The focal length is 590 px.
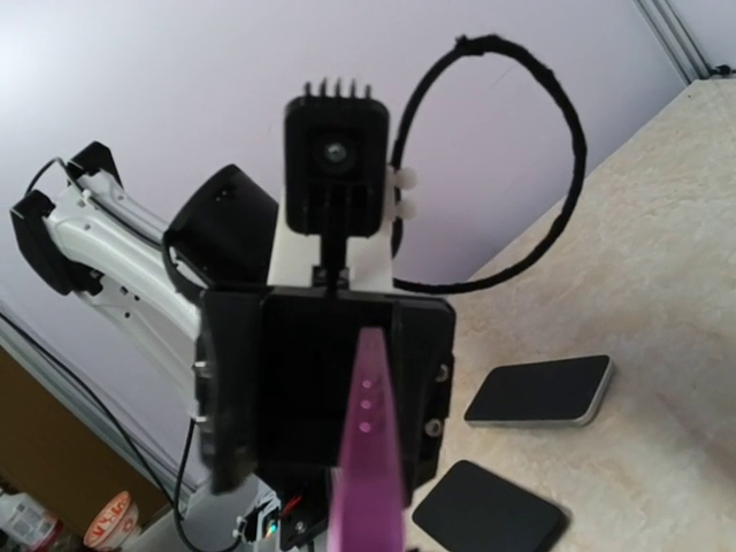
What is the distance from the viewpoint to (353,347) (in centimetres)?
21.4

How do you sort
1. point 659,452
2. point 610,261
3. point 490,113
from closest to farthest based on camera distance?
1. point 659,452
2. point 610,261
3. point 490,113

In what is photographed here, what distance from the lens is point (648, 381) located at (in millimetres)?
422

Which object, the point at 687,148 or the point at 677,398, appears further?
the point at 687,148

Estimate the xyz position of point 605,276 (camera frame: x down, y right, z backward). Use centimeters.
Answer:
(0.0, 24.7, -57.2)

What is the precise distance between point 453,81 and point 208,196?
1.877 feet

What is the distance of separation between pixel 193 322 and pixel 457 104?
1.788 feet

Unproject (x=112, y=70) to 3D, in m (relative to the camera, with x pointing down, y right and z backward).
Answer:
(-0.269, -0.327, -0.708)

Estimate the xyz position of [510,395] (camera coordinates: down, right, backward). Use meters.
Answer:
(0.108, 0.135, -0.521)

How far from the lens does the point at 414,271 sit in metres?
0.84

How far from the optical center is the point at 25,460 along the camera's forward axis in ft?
4.77

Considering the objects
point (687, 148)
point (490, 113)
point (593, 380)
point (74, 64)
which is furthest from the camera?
point (490, 113)

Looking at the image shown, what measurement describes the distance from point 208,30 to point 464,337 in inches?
19.85

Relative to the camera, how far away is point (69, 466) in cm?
148.3

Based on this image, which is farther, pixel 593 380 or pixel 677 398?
pixel 593 380

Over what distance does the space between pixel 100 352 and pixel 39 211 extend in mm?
462

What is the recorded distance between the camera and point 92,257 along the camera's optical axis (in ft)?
1.34

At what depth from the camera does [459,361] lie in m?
0.65

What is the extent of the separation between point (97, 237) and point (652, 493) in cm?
41.6

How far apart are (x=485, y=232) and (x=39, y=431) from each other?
131.3 centimetres

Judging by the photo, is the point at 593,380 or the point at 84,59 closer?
the point at 593,380

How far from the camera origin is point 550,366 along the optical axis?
510 millimetres

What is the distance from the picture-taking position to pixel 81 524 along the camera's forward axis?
1524 mm
